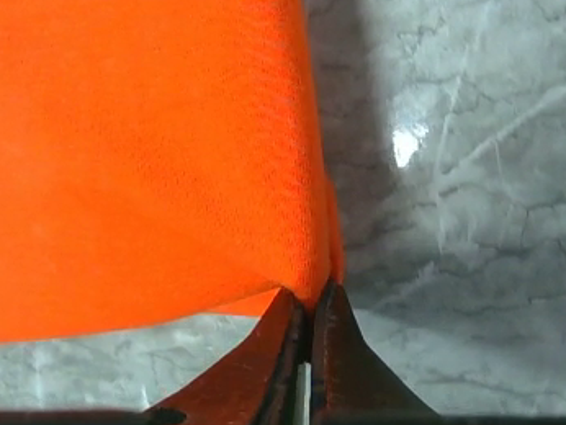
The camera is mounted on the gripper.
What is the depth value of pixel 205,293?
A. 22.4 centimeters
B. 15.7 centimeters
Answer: B
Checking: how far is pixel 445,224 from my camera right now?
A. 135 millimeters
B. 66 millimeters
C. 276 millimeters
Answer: A
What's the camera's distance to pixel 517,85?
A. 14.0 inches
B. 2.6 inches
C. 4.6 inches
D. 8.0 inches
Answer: C
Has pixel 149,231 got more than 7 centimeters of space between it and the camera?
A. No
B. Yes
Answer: B
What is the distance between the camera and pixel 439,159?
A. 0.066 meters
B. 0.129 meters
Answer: B
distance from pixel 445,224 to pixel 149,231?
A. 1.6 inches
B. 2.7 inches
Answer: B
